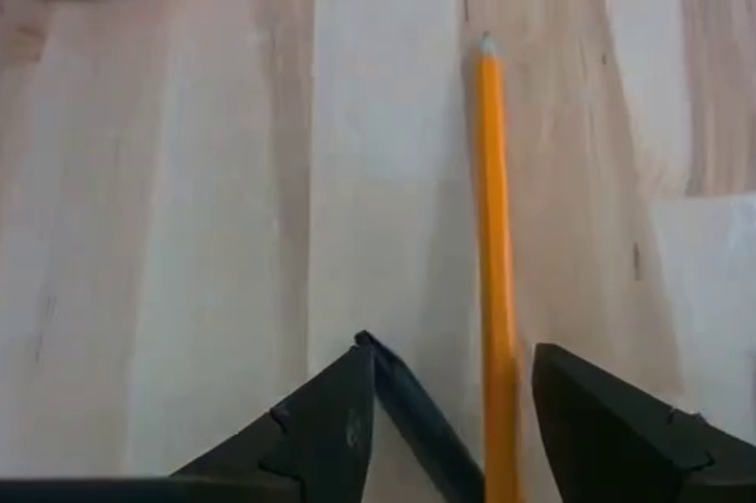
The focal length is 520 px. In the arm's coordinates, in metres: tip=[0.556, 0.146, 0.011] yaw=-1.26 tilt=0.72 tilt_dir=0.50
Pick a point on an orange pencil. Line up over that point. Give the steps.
Orange pencil: pixel (504, 497)
Spot straight below the gripper: (470, 388)
Gap right in the image ~ 0.007 m
Gap up in the image ~ -0.023 m
Image right, in the arm's axes = (cos(yaw), sin(yaw)) = (cos(-1.26), sin(-1.26)) = (0.306, -0.952)
Image up, in the arm's axes = (-sin(yaw), cos(yaw)) = (0.952, 0.306)
Move = gap right * image right + gap up * image up = 0.007 * (0.306, -0.952) + (-0.023) * (0.952, 0.306) = (-0.020, -0.014) m
Target = tip + move = (0.556, 0.146) + (-0.020, -0.014) = (0.536, 0.132) m
Distance to move = sqrt((-0.020)**2 + (-0.014)**2) = 0.024 m
Lined up already (within 0.02 m)? 0.024 >= 0.02, so no
